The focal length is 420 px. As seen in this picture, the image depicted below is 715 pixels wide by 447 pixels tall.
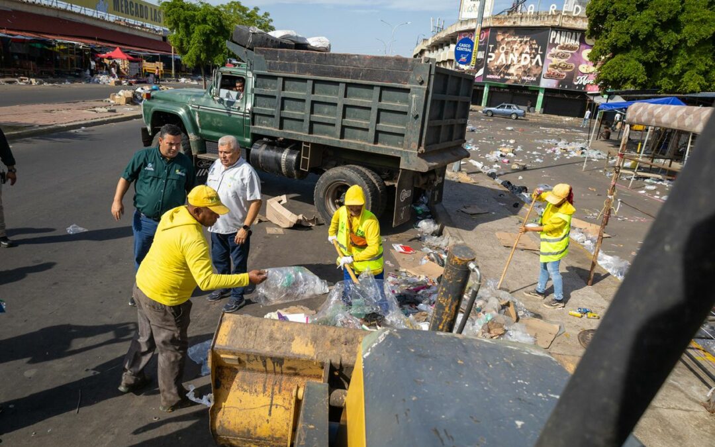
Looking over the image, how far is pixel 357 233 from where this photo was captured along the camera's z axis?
399 centimetres

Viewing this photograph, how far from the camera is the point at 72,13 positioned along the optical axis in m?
30.8

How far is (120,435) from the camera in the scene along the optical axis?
110 inches

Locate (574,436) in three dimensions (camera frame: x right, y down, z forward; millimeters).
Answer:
(364, 357, 708)

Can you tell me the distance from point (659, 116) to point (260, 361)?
33.9ft

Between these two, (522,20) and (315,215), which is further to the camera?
(522,20)

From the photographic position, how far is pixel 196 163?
26.6 ft

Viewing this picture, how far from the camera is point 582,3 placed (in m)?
36.6

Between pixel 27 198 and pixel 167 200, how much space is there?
459cm

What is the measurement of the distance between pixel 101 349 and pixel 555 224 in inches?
184

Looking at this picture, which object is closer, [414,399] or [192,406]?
[414,399]

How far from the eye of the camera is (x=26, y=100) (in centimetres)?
1655

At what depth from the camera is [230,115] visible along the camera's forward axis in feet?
24.4

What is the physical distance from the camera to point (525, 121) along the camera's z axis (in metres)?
31.9

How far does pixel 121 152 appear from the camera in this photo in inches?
412

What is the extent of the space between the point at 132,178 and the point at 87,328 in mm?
1417

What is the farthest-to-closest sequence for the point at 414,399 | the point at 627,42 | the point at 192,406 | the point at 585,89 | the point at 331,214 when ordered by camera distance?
1. the point at 585,89
2. the point at 627,42
3. the point at 331,214
4. the point at 192,406
5. the point at 414,399

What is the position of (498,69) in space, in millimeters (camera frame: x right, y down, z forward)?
(12550, -13761, 37750)

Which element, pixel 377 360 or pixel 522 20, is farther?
pixel 522 20

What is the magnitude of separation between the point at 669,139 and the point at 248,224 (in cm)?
1918

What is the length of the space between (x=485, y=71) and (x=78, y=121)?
34.3 m

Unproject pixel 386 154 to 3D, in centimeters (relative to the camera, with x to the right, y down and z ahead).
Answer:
(43, -102, 625)

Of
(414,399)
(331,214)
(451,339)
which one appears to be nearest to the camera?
(414,399)
